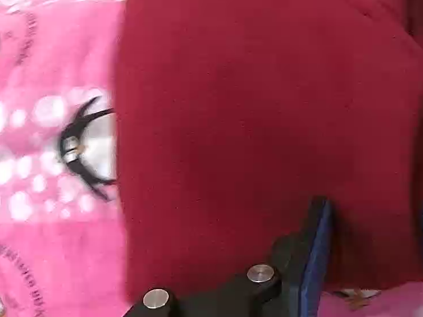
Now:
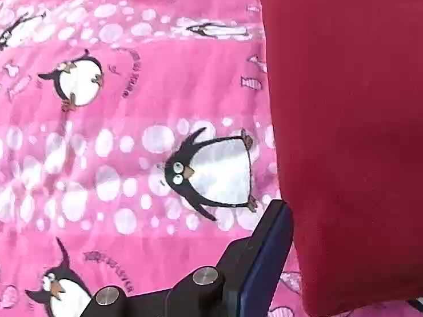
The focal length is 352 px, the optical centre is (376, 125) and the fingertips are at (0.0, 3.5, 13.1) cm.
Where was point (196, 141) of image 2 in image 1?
[89, 112]
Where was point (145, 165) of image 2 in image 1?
[37, 142]
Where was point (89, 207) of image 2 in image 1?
out of view
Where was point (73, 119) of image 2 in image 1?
out of view
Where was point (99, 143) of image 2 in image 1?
out of view
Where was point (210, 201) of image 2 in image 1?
[104, 179]
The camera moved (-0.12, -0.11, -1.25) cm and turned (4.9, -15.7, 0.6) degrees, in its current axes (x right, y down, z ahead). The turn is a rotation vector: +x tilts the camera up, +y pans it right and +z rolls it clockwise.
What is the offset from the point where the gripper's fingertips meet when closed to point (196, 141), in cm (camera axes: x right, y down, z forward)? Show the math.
Match in image 1: (89, 112)
Lens distortion: too large to triangulate
Estimated depth ~ 17.4 cm
Right of the camera ~ -9.7 cm
Down from the camera ~ 0.9 cm
From the fingertips = (right, down, depth) - fingertips = (-9.7, 0.9, 17.4) - (0.0, 3.5, 13.1) = (-9.7, -2.6, 4.3) cm
Between the fingers? no
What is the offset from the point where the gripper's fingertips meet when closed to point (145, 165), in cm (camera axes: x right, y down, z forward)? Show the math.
Match in image 1: (37, 142)
Lens distortion: too large to triangulate
Estimated depth ~ 16.0 cm
Right of the camera ~ -12.5 cm
Down from the camera ~ 2.2 cm
From the fingertips = (right, down, depth) - fingertips = (-12.5, 2.2, 16.0) - (0.0, 3.5, 13.1) = (-12.5, -1.3, 2.9) cm
Between the fingers? no
